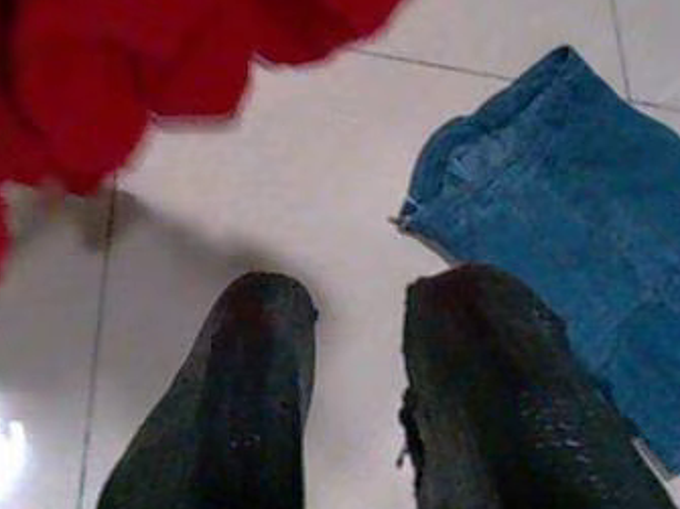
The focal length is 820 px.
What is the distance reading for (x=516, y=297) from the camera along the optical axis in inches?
3.29

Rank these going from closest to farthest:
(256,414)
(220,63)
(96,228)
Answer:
(256,414) < (220,63) < (96,228)

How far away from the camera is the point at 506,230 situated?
2.542 ft

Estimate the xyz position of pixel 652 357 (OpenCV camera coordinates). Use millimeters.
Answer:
(290, 96, 780)

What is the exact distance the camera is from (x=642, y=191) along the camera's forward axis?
841 millimetres

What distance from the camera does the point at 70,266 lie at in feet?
2.196

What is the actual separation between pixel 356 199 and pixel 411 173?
65 mm

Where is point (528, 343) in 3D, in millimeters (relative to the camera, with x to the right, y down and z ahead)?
(17, 8, 75)

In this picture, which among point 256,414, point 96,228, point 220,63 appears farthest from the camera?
point 96,228

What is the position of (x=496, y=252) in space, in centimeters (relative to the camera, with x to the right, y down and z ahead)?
(14.4, -0.2, 76.4)

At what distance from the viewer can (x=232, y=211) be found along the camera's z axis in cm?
72.0

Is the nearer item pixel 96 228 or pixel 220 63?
pixel 220 63

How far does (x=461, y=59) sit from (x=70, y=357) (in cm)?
48.8

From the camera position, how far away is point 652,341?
78.6cm

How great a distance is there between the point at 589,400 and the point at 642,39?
954 millimetres

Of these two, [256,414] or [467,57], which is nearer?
[256,414]

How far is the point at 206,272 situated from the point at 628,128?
18.55 inches

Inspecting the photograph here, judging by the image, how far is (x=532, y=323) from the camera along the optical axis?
0.079 m

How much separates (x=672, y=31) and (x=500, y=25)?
22.5 cm

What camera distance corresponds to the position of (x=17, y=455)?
2.032ft

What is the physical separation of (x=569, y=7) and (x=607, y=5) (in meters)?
0.053

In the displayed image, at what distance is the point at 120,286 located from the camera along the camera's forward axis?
0.674m
